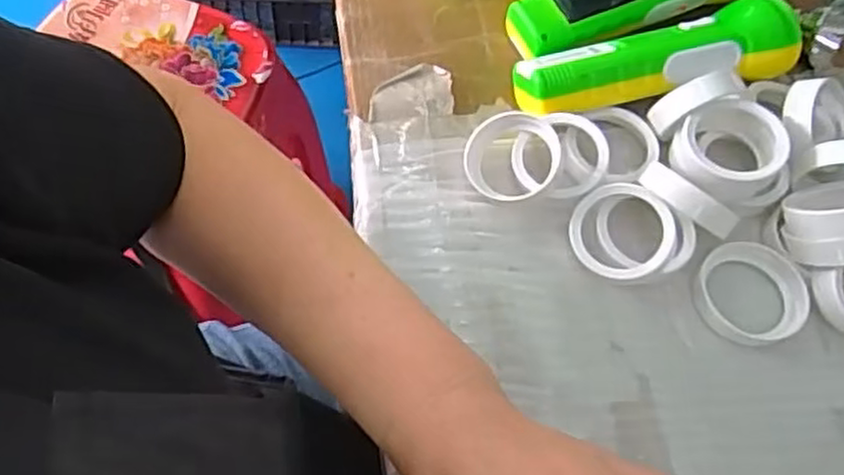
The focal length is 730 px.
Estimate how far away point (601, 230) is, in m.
0.38
